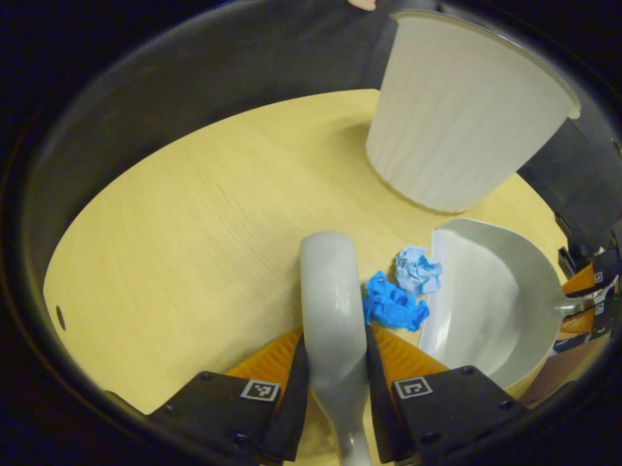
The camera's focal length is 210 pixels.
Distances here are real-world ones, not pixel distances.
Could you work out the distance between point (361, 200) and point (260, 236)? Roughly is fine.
Around 5 inches
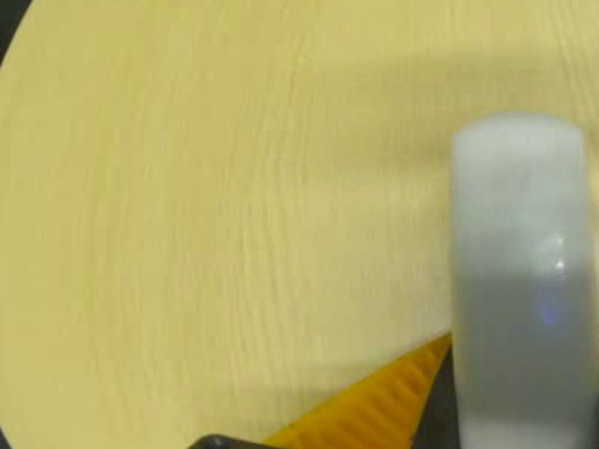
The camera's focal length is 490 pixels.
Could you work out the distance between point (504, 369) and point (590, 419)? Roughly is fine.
Around 1 inch
